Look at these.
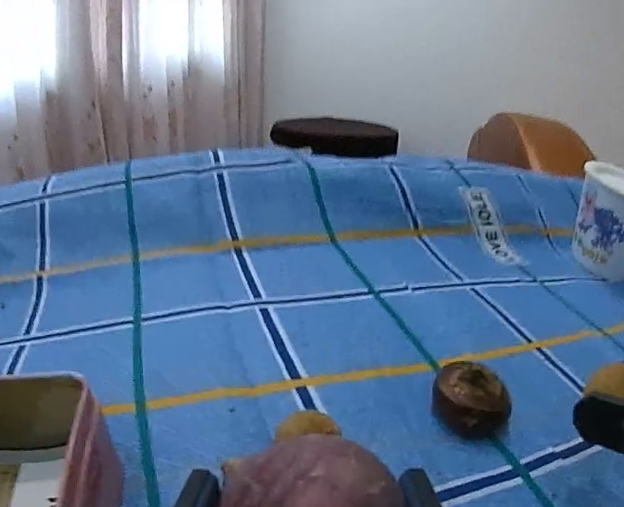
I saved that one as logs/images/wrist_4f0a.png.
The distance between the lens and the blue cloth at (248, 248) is 345 millimeters.
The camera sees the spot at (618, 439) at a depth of 117 millimeters.
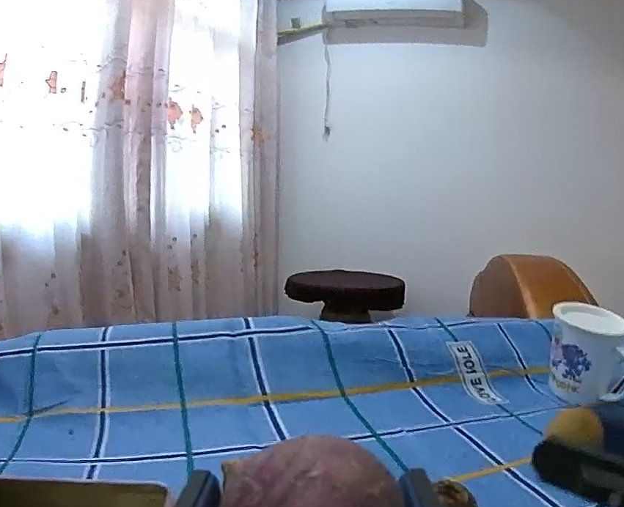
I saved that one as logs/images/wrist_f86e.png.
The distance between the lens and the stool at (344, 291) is 2132 millimeters.
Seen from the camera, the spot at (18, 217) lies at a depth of 1072 millimeters.
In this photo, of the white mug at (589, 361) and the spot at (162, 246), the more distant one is the spot at (162, 246).
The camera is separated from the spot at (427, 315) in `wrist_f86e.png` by 2598 millimeters.
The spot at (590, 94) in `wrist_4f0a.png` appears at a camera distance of 2087 millimeters.
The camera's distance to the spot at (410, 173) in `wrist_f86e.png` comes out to 2587 millimeters.
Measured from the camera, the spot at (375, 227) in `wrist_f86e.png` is 2661 millimeters away.
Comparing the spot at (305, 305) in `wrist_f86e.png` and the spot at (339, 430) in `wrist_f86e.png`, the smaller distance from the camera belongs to the spot at (339, 430) in `wrist_f86e.png`.
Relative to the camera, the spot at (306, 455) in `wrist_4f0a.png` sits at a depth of 93 millimeters.
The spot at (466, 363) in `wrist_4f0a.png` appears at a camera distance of 204 millimeters.
